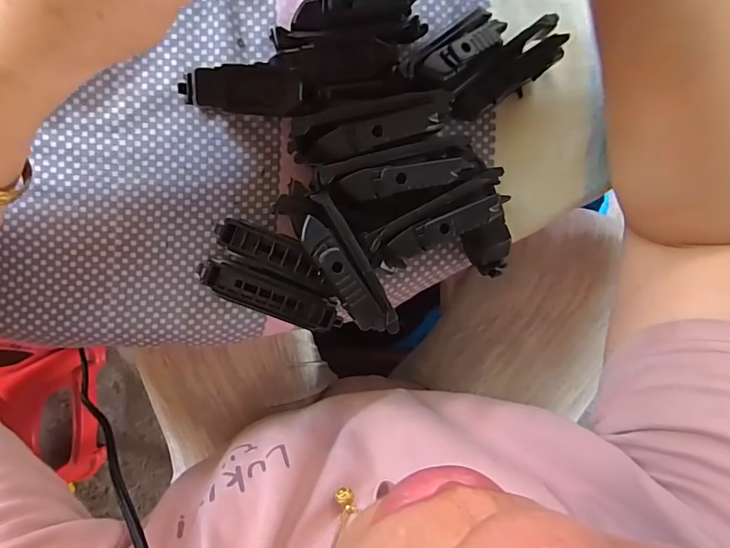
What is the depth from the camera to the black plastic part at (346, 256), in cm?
22.7
